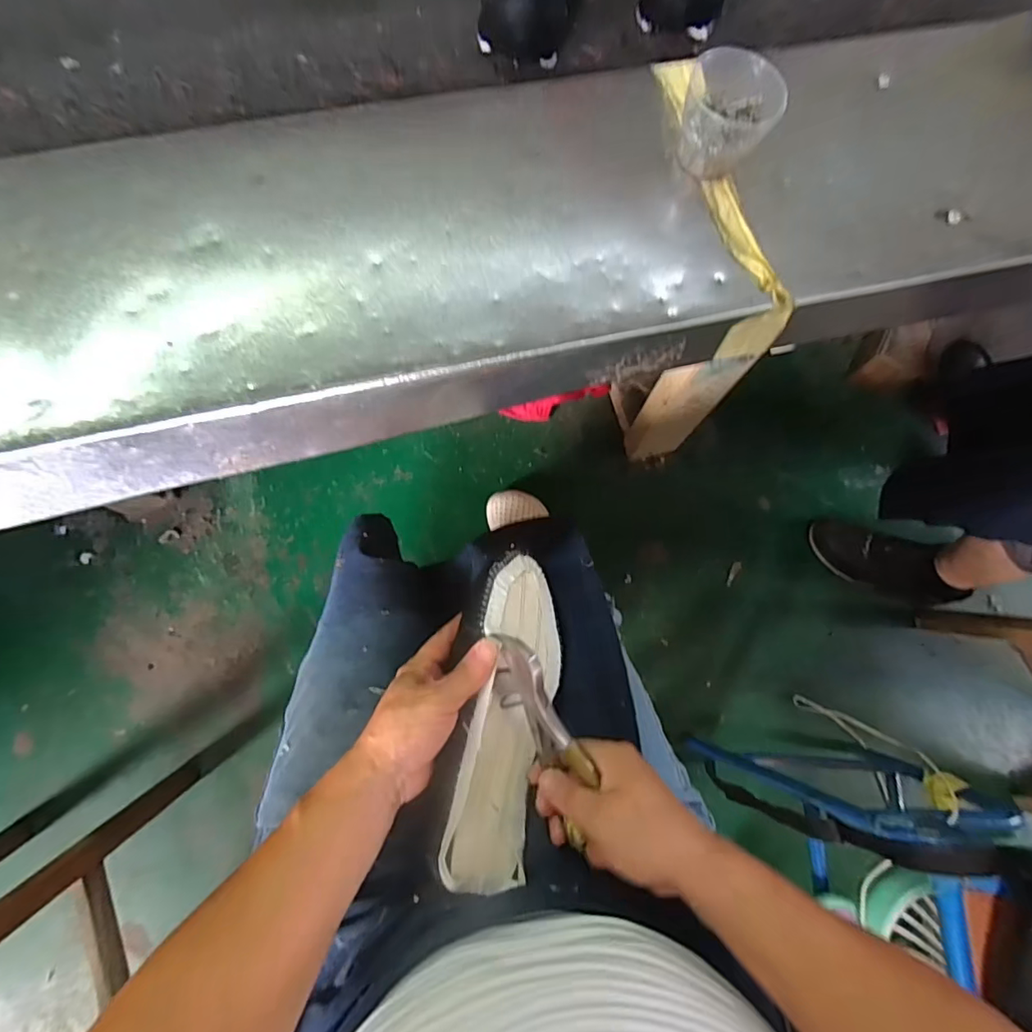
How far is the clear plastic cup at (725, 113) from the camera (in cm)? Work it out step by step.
Edge pixels: (718, 46), (718, 178)
Physical span ~ 9.0 cm
Apparent span = 178 - 46 = 132 px
Focal length ~ 530 px
Depth = focal length * physical span / apparent span = 530 * 9.0 / 132 = 36.1 cm
